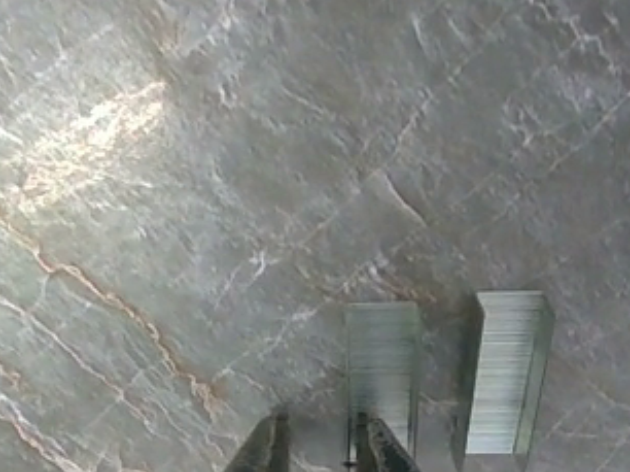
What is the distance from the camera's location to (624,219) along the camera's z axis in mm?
133

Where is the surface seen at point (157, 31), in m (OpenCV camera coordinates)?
(-0.022, -0.029, 0.119)

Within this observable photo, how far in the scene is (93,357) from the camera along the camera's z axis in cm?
14.1

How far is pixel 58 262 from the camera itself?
0.13 m

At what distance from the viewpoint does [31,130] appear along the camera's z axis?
0.409ft

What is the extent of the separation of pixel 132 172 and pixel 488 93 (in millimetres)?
56

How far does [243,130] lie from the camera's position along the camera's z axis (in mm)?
125

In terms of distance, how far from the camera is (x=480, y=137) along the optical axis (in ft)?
0.42

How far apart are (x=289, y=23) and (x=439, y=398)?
7.1 cm

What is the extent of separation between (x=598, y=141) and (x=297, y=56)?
4.9 centimetres

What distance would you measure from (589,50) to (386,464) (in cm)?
6.8

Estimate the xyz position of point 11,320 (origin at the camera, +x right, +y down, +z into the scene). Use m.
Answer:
(-0.052, 0.015, 0.138)

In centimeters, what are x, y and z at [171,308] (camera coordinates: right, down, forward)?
(-2.4, 1.2, 13.7)

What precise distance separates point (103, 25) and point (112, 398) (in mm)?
65

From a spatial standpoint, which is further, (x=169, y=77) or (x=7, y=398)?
(x=7, y=398)

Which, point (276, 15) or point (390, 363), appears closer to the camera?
point (276, 15)

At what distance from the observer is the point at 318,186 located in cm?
13.0

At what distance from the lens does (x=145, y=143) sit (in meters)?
0.13

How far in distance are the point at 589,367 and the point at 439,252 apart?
3.8 centimetres

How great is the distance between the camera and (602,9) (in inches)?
4.71
